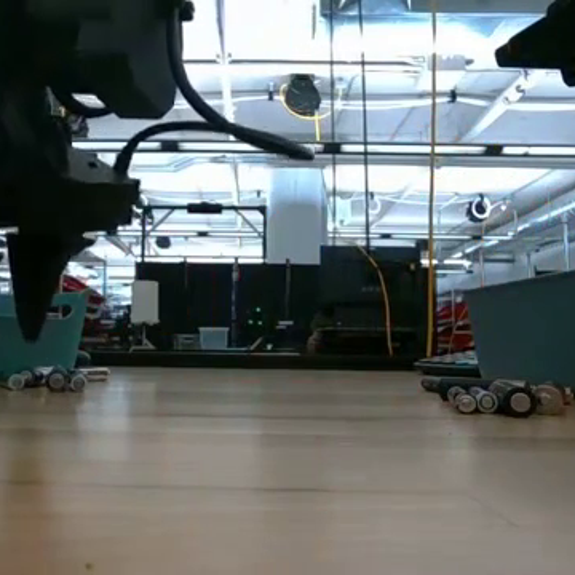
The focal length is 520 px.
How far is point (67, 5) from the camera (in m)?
0.245
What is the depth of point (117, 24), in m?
0.238
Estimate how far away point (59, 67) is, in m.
0.258
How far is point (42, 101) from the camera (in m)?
0.290
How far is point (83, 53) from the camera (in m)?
0.249
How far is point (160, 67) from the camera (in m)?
0.263
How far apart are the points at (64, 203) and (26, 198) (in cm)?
2.6
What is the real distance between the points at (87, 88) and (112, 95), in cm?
1.3
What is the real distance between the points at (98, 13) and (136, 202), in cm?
9.6
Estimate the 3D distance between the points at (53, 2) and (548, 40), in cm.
26.3
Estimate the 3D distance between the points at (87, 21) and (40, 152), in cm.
6.9
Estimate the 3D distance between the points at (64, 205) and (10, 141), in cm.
5.2
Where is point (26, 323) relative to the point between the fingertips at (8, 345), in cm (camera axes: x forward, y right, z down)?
1.3, 0.6, -1.4
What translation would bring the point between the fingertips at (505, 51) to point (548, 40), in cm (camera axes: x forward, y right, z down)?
-1.8, 1.5, 0.2
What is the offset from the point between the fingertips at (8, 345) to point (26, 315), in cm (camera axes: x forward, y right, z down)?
1.2, 0.6, -1.9
